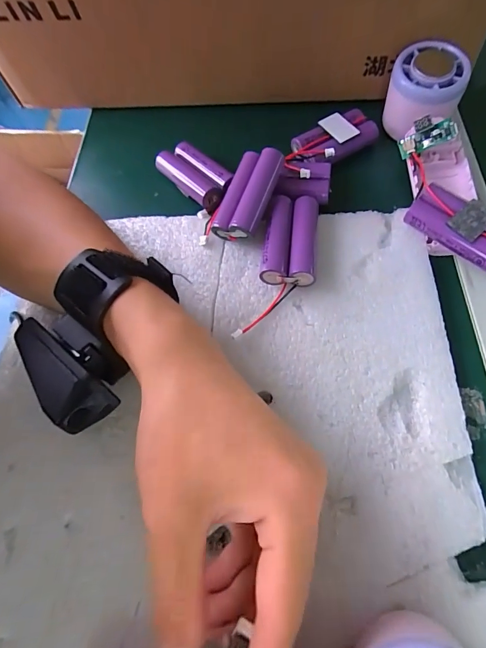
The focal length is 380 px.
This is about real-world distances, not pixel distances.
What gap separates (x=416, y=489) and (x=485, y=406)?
70 millimetres

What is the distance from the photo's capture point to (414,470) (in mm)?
201

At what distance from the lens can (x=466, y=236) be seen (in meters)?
0.23

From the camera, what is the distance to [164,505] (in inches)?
5.99

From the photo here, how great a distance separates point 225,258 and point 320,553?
0.604 feet

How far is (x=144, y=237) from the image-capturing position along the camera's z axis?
0.28 metres

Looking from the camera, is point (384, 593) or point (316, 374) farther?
point (316, 374)

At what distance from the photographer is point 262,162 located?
0.26m

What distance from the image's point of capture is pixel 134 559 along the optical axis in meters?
0.20

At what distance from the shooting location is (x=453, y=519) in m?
0.19

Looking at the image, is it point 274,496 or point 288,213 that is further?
point 288,213

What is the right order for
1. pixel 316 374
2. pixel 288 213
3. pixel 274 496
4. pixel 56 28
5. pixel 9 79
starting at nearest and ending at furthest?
pixel 274 496 → pixel 316 374 → pixel 288 213 → pixel 56 28 → pixel 9 79

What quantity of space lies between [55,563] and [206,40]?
0.950 feet

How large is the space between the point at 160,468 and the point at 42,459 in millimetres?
107

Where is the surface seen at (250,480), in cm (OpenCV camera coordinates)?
(0.4, 5.8, 14.5)

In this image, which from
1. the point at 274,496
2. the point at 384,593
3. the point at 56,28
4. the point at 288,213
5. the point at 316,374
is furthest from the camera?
the point at 56,28

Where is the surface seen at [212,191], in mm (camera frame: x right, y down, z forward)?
(-21, -99, 281)

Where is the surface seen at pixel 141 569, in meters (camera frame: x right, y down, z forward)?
(-0.049, 0.121, 0.202)

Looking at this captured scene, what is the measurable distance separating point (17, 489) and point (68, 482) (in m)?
0.03

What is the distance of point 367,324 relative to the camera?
23.7cm

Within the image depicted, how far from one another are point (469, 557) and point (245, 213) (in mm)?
237

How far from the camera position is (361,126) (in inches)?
12.03

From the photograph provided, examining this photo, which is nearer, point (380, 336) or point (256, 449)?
point (256, 449)
